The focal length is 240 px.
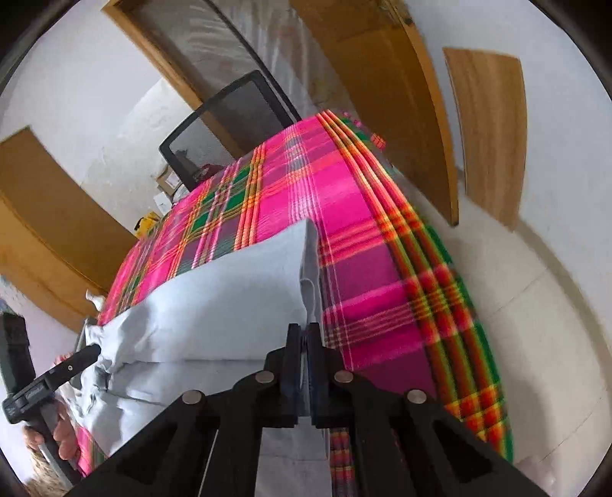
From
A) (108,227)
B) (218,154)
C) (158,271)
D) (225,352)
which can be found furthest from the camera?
(108,227)

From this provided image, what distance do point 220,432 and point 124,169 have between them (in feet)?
5.29

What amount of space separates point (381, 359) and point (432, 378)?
2.9cm

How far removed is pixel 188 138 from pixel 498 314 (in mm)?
1179

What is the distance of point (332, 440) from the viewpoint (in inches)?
3.74

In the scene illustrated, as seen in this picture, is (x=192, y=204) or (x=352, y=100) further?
(x=352, y=100)

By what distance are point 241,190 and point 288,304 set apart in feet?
0.77

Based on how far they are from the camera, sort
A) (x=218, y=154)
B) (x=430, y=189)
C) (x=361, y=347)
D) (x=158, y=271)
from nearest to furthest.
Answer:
(x=361, y=347), (x=158, y=271), (x=218, y=154), (x=430, y=189)

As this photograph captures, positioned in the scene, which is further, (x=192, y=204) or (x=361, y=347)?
(x=192, y=204)

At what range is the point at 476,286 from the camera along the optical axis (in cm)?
67.9

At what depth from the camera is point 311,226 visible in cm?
18.4

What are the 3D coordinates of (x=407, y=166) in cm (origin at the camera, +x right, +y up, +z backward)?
(51.7, 51.6, -102.3)

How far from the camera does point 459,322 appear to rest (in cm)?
9.8

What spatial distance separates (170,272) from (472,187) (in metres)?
1.09

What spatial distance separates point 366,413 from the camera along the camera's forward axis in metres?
0.06

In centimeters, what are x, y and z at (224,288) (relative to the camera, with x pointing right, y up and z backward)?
(-6.9, -1.7, -19.7)

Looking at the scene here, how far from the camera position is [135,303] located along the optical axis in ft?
1.07

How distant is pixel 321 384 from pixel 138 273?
48.8cm

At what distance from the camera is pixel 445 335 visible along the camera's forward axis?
9.9 cm

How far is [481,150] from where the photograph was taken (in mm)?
595

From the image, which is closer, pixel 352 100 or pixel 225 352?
pixel 225 352

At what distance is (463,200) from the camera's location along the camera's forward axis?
87.7cm

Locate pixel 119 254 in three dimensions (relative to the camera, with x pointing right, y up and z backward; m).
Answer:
(-1.213, 0.092, -1.201)
